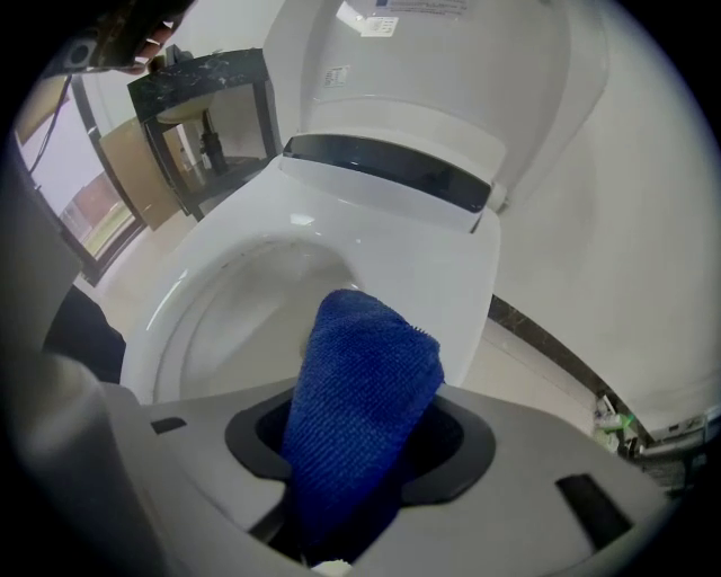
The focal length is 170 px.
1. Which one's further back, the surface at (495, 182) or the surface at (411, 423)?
The surface at (495, 182) is deeper.
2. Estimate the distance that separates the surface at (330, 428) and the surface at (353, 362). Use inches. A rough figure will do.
Close to 1 in.
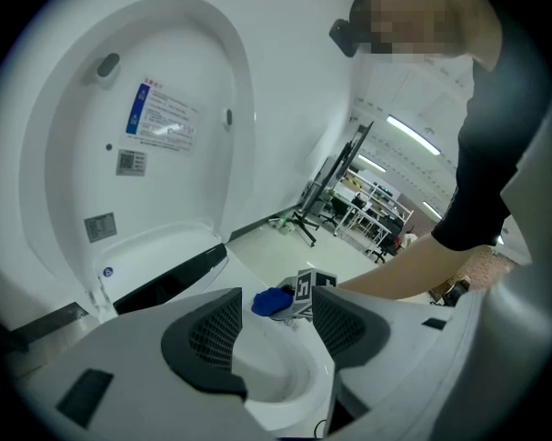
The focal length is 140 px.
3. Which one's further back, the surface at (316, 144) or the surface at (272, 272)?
The surface at (316, 144) is deeper.
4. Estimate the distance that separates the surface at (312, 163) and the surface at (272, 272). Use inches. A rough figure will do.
Close to 72 in.
